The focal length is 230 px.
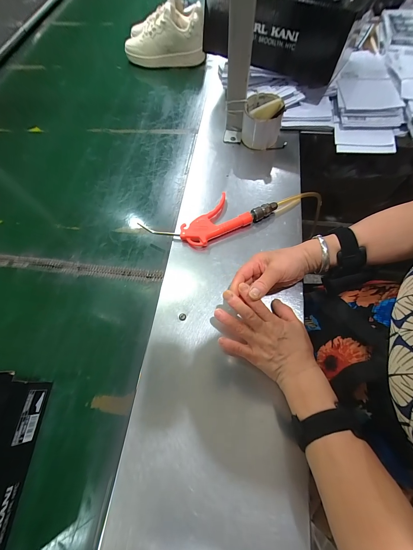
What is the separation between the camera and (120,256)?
1.489 feet

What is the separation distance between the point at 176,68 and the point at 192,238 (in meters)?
0.68

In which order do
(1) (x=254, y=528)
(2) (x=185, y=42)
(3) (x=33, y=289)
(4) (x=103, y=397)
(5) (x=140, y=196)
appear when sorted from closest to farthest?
(1) (x=254, y=528), (4) (x=103, y=397), (3) (x=33, y=289), (5) (x=140, y=196), (2) (x=185, y=42)

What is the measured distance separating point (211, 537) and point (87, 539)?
0.15 meters

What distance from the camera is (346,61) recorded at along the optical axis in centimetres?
60.9

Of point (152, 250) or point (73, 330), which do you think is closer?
point (73, 330)

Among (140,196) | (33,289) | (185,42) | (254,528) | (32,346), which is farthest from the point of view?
(185,42)

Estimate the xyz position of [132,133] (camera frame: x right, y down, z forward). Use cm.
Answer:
(-19.3, -36.8, 59.7)

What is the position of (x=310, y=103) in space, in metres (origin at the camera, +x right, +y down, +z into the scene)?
(0.244, -0.405, 0.539)

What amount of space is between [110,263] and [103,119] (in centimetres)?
44.6

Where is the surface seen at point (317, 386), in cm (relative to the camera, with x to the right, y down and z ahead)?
(13.2, 13.2, 27.1)

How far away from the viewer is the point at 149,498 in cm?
28.6

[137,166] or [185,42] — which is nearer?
[137,166]

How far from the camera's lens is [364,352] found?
10.93 inches

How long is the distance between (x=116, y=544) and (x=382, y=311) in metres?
0.43

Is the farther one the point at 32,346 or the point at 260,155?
the point at 260,155

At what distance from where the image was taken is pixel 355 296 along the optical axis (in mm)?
328

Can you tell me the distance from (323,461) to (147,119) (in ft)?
2.52

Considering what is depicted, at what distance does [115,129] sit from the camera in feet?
2.01

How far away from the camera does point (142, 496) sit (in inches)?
11.27

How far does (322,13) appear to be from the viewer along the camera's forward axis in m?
0.49

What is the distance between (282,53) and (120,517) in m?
0.86

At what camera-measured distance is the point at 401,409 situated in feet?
0.60
